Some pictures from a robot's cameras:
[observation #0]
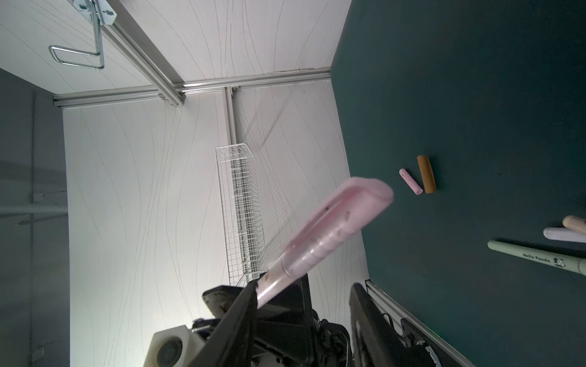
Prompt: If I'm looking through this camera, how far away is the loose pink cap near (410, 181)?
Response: ~37.9 cm.

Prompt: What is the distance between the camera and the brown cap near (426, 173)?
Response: ~32.8 cm.

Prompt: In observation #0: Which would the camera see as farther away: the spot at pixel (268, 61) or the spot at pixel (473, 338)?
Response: The spot at pixel (268, 61).

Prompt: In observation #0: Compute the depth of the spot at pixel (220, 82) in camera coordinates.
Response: ~74.5 cm.

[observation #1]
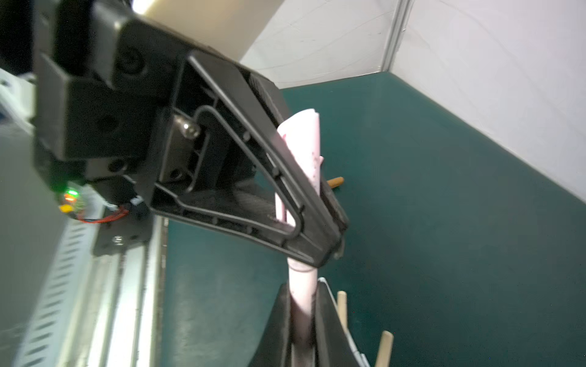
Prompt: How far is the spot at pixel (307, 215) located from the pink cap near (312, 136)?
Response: ~2.8 cm.

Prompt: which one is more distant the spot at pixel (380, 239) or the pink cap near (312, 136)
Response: The spot at pixel (380, 239).

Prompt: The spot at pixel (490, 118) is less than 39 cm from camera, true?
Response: No.

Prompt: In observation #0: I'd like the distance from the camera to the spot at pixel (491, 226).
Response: ~24.9 cm.

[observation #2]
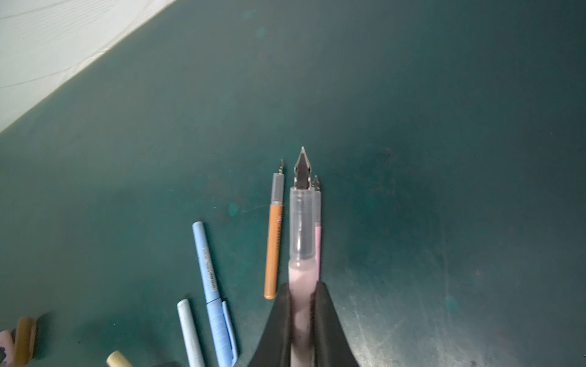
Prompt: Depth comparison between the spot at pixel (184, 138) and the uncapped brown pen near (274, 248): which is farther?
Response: The spot at pixel (184, 138).

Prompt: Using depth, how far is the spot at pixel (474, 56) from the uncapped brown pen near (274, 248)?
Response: ~23.9 cm.

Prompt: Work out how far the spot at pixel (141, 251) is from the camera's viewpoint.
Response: ~26.2 cm.

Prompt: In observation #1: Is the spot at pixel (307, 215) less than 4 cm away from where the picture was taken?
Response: No.

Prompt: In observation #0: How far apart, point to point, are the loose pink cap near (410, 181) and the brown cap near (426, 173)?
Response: ~5.2 cm.

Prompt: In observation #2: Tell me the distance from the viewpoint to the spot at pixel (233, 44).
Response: ~28.4 cm.

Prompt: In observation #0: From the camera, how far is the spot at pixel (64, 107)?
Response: ~70.7 cm.

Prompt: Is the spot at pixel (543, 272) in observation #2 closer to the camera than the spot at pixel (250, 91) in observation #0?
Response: Yes.

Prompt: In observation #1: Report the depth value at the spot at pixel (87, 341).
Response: ~22.8 cm.

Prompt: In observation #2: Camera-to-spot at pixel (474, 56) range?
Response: ~17.9 cm.

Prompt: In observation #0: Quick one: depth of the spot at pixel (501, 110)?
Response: ~22.1 cm.

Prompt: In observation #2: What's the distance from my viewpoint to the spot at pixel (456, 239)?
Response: ~15.7 cm.

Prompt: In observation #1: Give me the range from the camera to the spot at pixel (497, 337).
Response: ~24.6 cm.

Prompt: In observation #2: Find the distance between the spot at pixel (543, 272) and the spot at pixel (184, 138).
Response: ~37.0 cm.

